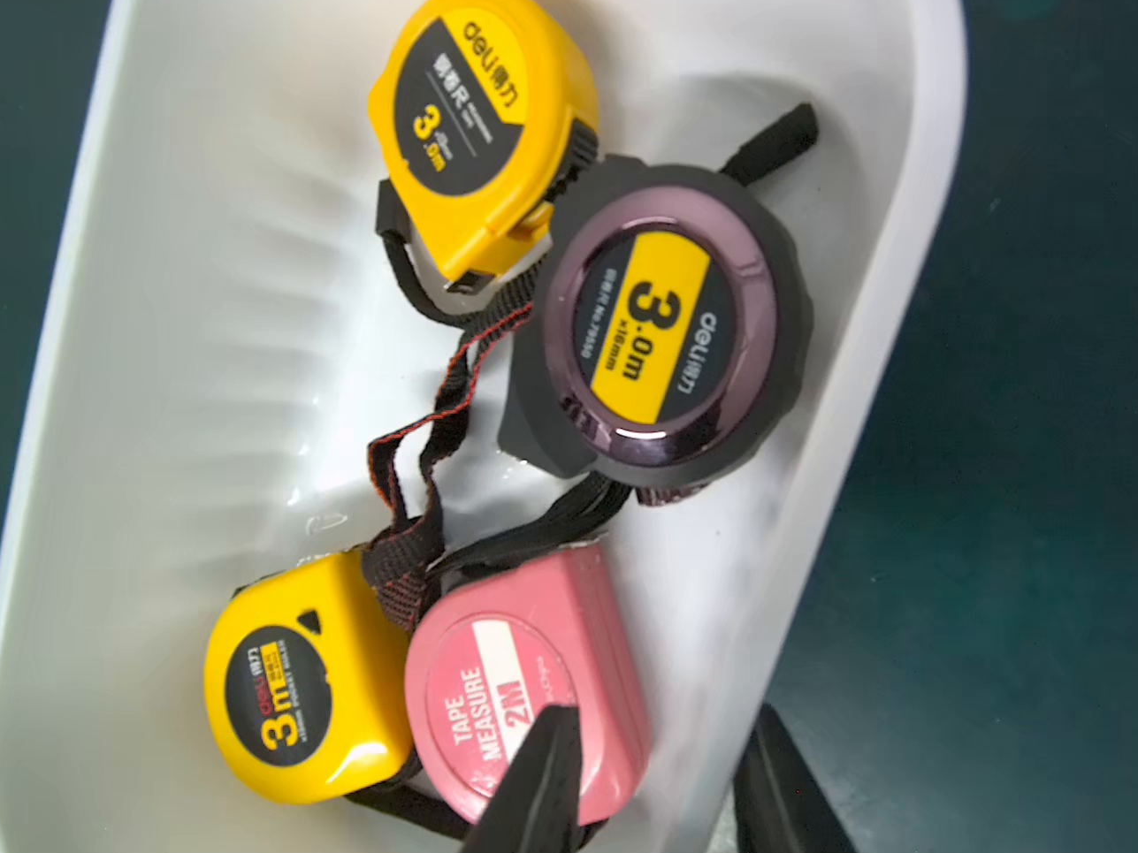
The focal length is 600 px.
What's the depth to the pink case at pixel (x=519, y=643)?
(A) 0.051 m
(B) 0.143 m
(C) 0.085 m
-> (B) 0.143 m
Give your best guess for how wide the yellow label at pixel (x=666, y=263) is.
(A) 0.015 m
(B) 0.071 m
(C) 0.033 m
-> (A) 0.015 m
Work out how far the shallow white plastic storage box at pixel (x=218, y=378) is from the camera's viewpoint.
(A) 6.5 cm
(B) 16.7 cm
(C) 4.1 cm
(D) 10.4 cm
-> (B) 16.7 cm
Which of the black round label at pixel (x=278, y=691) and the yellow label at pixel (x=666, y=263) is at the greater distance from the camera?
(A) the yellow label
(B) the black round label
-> (B) the black round label
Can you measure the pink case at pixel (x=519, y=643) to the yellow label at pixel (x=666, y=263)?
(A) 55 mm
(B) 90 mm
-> (B) 90 mm
